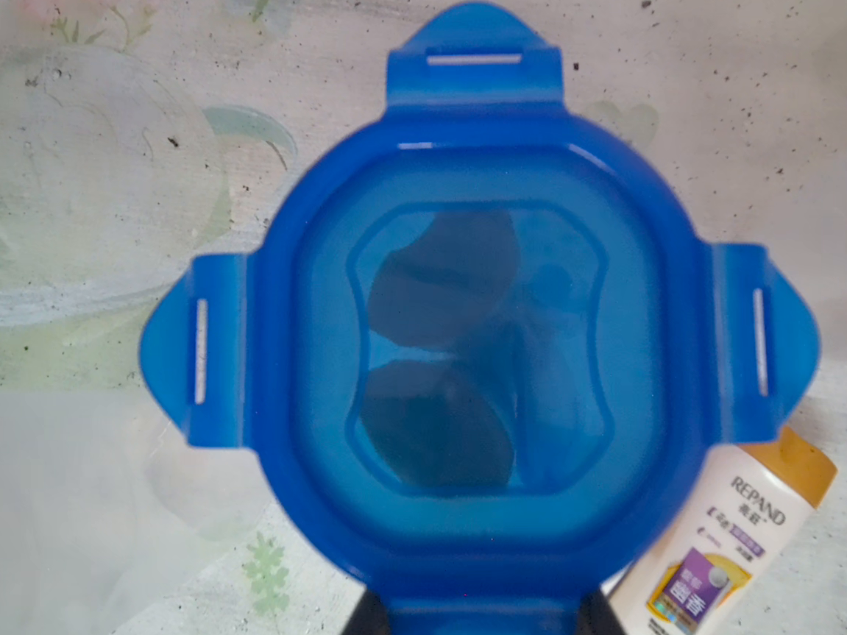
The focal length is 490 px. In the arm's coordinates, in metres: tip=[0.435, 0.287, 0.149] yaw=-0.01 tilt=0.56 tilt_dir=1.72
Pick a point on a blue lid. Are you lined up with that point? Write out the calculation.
Blue lid: pixel (484, 351)
Where the gripper would land: (481, 596)
Gap right in the picture ≈ 0.001 m
Gap up in the picture ≈ 0.043 m
Picture right, in the arm's axes = (cos(yaw), sin(yaw)) = (cos(-0.01), sin(-0.01)) = (1.000, -0.010)
Picture up, in the arm's axes = (-sin(yaw), cos(yaw)) = (0.010, 1.000)
Move = gap right * picture right + gap up * picture up = 0.001 * (1.000, -0.010) + 0.043 * (0.010, 1.000) = (0.001, 0.043) m
Goal = tip + move = (0.435, 0.287) + (0.001, 0.043) = (0.436, 0.330) m
Distance to move = sqrt(0.001^2 + 0.043^2) = 0.043 m
Lined up (within 0.02 m)? 0.043 >= 0.02, so no
